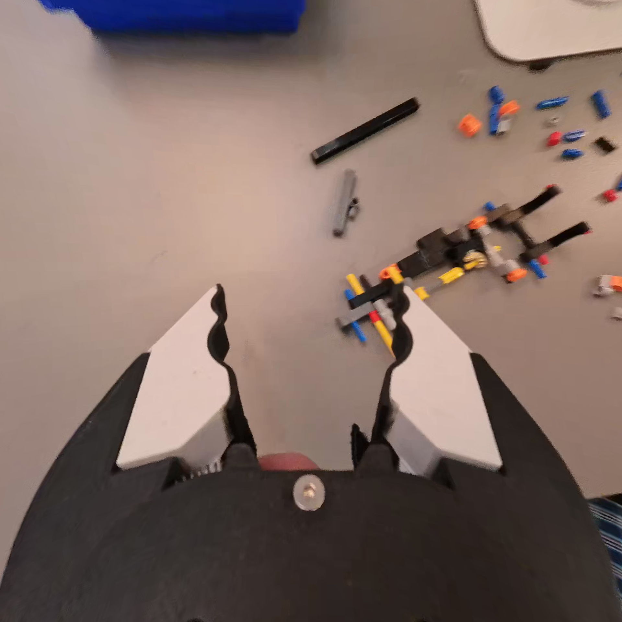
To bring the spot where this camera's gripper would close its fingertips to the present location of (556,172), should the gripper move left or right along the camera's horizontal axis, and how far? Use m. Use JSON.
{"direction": "right", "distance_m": 0.206}

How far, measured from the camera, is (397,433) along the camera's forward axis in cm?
6.8

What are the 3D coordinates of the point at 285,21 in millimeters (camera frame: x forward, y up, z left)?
(222, 246, 22)

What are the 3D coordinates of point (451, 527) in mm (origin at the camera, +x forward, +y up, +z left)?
(45, -37, -24)

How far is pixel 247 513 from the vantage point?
0.046 m

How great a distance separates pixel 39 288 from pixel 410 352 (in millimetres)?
276

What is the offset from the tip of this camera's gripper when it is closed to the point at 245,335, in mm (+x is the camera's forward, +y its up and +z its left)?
(51, -34, 51)

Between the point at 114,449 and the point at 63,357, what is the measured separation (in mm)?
201

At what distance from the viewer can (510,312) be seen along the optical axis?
20.5 cm

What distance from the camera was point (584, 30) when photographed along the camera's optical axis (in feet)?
0.760

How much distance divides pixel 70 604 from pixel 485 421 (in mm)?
85

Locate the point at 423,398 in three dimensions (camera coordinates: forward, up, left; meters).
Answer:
(0.072, -0.024, -0.031)

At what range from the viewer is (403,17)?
23.7 centimetres

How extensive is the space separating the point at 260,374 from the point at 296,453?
6.3cm

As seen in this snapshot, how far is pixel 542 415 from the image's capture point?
0.196 m

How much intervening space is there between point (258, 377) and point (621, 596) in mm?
272

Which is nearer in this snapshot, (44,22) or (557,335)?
(557,335)

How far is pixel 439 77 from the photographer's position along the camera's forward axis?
0.753ft

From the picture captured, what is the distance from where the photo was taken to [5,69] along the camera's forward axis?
22.7cm

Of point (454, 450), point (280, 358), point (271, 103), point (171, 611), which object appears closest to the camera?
point (171, 611)

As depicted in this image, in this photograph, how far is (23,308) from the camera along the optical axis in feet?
0.667

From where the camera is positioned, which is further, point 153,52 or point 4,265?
point 153,52

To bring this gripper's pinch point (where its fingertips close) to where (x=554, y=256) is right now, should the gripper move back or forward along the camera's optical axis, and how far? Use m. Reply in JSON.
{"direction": "forward", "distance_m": 0.059}

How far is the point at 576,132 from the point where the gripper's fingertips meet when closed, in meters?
0.268

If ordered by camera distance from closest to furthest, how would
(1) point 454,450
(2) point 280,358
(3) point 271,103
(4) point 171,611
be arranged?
(4) point 171,611 < (1) point 454,450 < (2) point 280,358 < (3) point 271,103

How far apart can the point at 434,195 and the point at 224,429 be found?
23.2 cm

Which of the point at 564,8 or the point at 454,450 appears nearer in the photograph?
the point at 454,450
